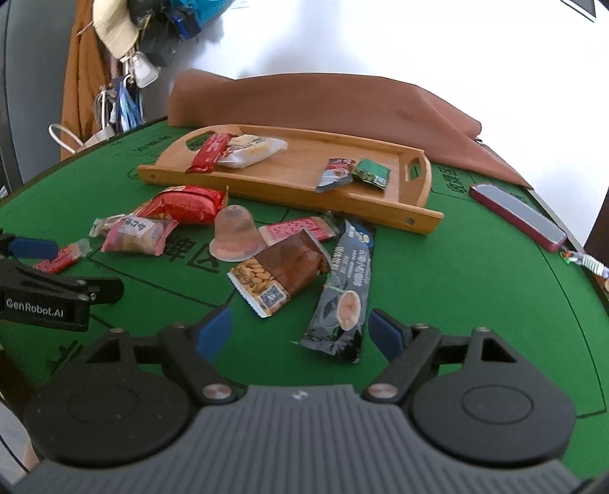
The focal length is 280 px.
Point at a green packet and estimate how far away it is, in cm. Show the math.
Pixel: (371, 173)
Edge pixels: (355, 165), (388, 180)
Span in the image = √((388 − 355)² + (180 − 165)²) = 36 px
Real span ≈ 4.5 cm
Depth = focal length × real span / span in the image = 280 × 4.5 / 36 = 35.0 cm
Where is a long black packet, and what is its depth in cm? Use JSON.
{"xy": [342, 300], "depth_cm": 18.3}
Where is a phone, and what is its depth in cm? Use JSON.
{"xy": [517, 216], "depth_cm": 29.9}
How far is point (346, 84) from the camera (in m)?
0.556
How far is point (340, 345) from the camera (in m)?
0.157
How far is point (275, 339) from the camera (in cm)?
16.8
